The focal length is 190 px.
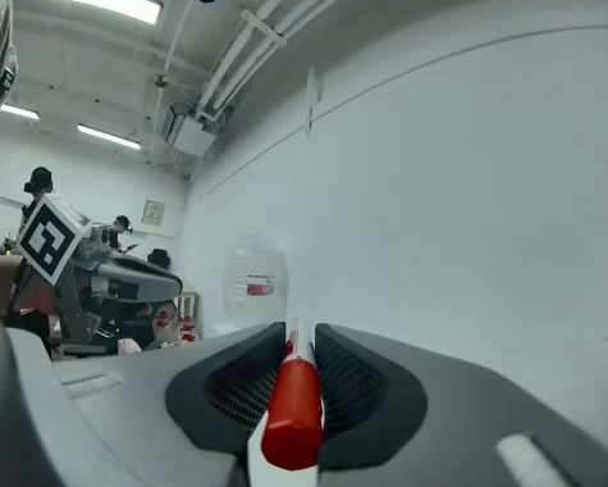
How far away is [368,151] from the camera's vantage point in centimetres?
76.4

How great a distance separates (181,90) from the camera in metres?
1.82

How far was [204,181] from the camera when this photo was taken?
2925mm

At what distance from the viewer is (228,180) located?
6.521ft

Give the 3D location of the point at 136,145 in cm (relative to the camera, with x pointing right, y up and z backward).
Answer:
(-280.0, 158.8, -240.1)

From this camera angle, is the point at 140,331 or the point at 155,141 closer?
the point at 140,331

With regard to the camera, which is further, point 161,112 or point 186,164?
point 186,164

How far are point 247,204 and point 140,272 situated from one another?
4.596 feet

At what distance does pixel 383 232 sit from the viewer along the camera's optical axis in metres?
0.67

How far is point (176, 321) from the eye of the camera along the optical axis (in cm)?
174.0

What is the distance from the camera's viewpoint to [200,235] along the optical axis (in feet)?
8.21

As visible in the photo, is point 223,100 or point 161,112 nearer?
point 223,100

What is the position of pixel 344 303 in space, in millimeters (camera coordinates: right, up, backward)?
(162, -238, -746)

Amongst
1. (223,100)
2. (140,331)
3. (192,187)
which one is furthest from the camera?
(192,187)

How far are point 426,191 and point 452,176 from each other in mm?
98

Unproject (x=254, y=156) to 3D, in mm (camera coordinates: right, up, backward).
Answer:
(-447, 766, -1601)

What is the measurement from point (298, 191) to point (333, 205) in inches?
11.12

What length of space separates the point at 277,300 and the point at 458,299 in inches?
32.41

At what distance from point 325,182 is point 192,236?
273.2cm

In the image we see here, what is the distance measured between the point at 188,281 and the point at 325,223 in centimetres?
264.4

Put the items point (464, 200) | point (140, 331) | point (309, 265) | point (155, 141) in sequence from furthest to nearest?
point (155, 141), point (140, 331), point (309, 265), point (464, 200)

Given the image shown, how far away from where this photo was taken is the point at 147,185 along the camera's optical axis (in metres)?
3.59

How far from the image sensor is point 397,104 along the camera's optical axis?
2.203ft
